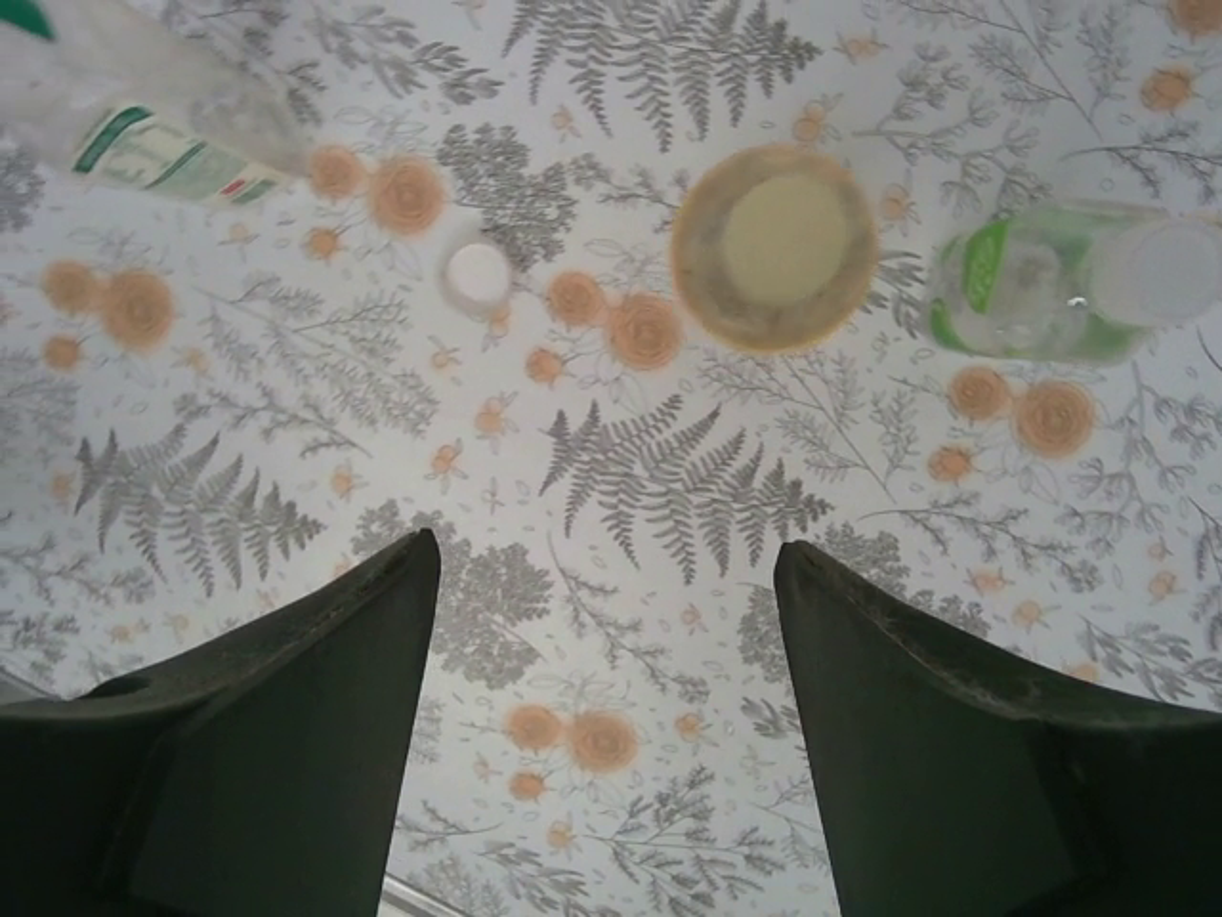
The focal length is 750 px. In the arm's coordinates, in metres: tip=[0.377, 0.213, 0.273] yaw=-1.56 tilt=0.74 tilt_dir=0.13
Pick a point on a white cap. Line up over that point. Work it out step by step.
White cap: pixel (478, 274)
Going straight down, the gripper lands at: (664, 425)
Error right in the picture ≈ -0.100 m
Error up in the picture ≈ 0.081 m
Picture right, in the arm's axes = (cos(yaw), sin(yaw)) = (cos(-1.56), sin(-1.56)) = (0.011, -1.000)
Picture up, in the arm's axes = (-sin(yaw), cos(yaw)) = (1.000, 0.011)
Move = error right · picture right + error up · picture up = -0.100 · (0.011, -1.000) + 0.081 · (1.000, 0.011) = (0.080, 0.101) m
New position = tip + move = (0.377, 0.213) + (0.080, 0.101) = (0.457, 0.314) m
Distance to move = √(0.080² + 0.101²) = 0.129 m
Lined up before the move (within 0.02 m)? 0.129 ≥ 0.02, so no
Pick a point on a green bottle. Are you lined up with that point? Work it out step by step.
Green bottle: pixel (1022, 287)
Going straight down, the gripper lands at: (664, 425)
Error right in the picture ≈ 0.135 m
Error up in the picture ≈ 0.064 m
Picture right, in the arm's axes = (cos(yaw), sin(yaw)) = (cos(-1.56), sin(-1.56)) = (0.011, -1.000)
Picture up, in the arm's axes = (-sin(yaw), cos(yaw)) = (1.000, 0.011)
Move = error right · picture right + error up · picture up = 0.135 · (0.011, -1.000) + 0.064 · (1.000, 0.011) = (0.065, -0.134) m
New position = tip + move = (0.377, 0.213) + (0.065, -0.134) = (0.442, 0.079) m
Distance to move = √(0.065² + (-0.134)²) = 0.149 m
Lined up (within 0.02 m)? 0.149 ≥ 0.02, so no
